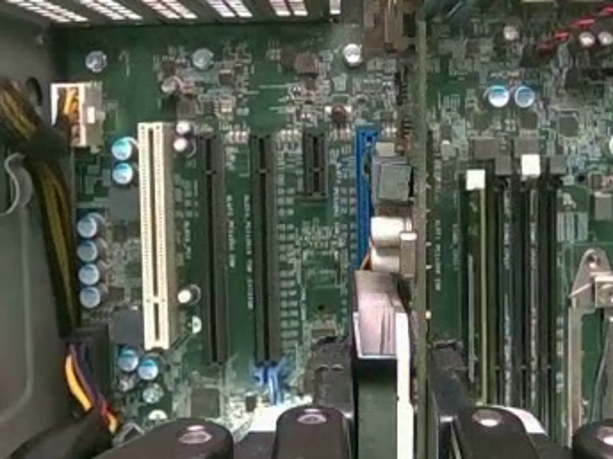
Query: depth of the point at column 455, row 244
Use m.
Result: It's about 0.274 m away.
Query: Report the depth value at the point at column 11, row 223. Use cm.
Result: Estimated at 24.8 cm.
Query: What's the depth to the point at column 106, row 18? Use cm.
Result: I'd say 25.5 cm.
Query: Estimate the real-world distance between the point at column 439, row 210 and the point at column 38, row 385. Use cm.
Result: Approximately 16.2 cm.
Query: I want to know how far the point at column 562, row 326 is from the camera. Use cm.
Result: Its depth is about 27.6 cm.
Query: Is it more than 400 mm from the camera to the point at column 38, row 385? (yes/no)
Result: no
